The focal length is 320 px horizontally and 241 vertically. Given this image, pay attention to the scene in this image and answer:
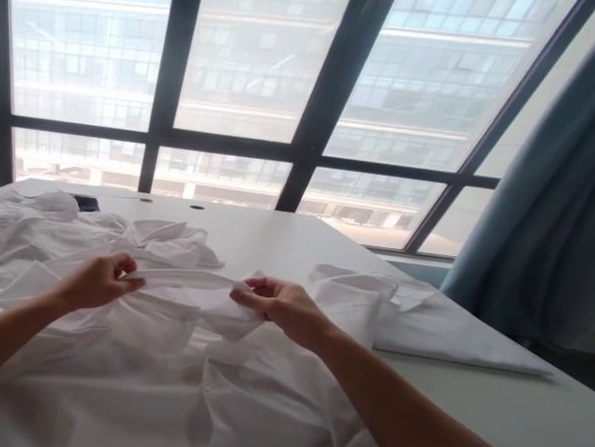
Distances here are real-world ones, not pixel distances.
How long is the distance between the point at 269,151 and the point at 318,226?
25.27 inches

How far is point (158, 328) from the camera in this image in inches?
13.93

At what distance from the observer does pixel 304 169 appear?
74.20 inches

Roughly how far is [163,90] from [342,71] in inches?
33.26

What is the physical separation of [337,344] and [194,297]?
0.188 metres

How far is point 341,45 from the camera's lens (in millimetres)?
1729

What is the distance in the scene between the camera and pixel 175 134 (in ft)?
5.188

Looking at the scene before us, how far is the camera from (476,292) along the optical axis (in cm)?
228.1

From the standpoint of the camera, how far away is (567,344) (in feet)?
8.313

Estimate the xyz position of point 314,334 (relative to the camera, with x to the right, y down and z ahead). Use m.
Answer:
(0.015, 0.151, 0.358)

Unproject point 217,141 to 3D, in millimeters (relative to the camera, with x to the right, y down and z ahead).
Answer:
(-400, -579, 1684)

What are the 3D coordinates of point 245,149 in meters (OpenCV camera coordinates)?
(-0.259, -0.516, 1.725)

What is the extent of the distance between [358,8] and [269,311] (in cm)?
197.9

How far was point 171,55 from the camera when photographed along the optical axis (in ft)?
4.603

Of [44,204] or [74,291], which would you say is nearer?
[74,291]

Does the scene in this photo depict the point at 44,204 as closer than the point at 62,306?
No

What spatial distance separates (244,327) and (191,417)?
13.4cm

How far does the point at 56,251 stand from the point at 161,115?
1.317 metres

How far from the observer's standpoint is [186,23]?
135.6 cm

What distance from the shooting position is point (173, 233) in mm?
720
